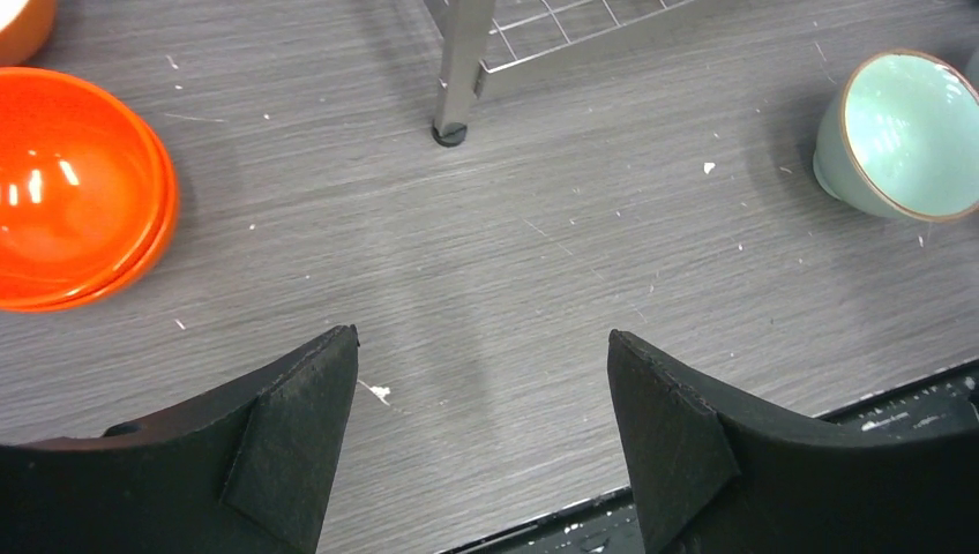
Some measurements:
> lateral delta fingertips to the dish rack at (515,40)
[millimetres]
Right by 21 mm
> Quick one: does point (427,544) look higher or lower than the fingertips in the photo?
Lower
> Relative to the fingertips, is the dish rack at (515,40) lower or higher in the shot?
Higher
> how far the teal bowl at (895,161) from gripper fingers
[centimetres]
About 38.0 cm
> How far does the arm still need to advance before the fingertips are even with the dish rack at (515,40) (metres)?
About 0.274 m
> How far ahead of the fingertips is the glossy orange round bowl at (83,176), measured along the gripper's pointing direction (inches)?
About 4.7 in
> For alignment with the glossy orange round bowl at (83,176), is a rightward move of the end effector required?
No
